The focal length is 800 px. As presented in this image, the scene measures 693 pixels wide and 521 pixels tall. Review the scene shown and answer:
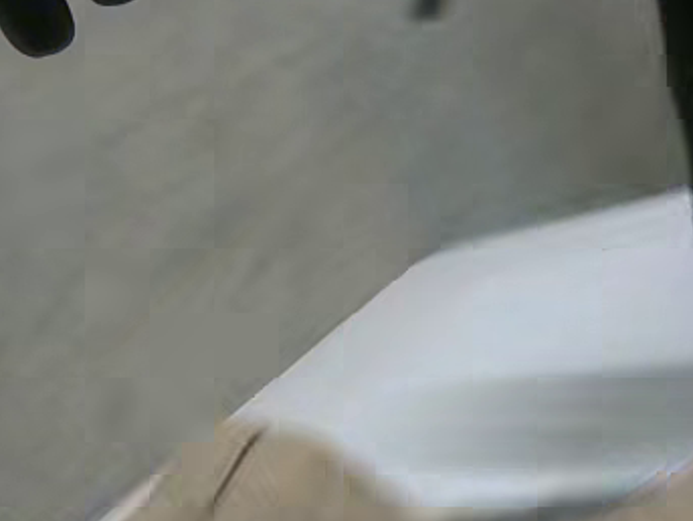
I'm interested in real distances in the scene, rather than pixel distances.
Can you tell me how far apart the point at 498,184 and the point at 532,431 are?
702mm

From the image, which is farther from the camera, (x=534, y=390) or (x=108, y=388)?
(x=108, y=388)

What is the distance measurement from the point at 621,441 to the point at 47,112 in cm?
56.3

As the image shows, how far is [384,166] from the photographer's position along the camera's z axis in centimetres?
98.7

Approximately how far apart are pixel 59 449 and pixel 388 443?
30.7cm

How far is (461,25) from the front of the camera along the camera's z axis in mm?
1124

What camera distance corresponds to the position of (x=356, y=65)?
980mm

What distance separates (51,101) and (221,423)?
0.345 metres

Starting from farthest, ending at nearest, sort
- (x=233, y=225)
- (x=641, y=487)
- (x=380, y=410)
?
(x=233, y=225) → (x=380, y=410) → (x=641, y=487)

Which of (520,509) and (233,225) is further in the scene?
(233,225)

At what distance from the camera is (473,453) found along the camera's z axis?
1.555 feet

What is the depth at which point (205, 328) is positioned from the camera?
2.589ft

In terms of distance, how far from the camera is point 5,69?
2.282 feet

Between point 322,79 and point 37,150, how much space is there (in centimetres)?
36.2

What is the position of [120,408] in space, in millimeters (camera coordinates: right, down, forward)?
(-204, 133, 721)

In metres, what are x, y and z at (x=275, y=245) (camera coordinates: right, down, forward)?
(-0.077, -0.017, 0.862)

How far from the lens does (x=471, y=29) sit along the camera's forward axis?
44.89 inches

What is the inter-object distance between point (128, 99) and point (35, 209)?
0.484ft

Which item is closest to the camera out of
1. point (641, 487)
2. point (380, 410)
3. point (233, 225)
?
point (641, 487)

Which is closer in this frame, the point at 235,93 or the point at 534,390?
the point at 534,390

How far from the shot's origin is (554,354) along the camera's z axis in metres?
0.542

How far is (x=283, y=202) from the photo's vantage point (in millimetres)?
877

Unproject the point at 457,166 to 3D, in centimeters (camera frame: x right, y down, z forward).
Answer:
(15.1, -12.9, 107.6)
